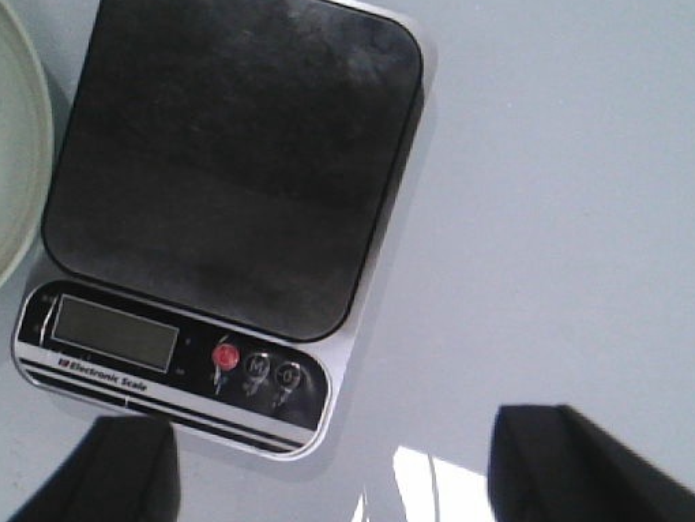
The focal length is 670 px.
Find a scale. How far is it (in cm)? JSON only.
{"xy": [247, 105], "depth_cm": 27.9}
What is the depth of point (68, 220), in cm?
28.4
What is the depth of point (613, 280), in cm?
31.4
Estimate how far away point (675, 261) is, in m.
0.31
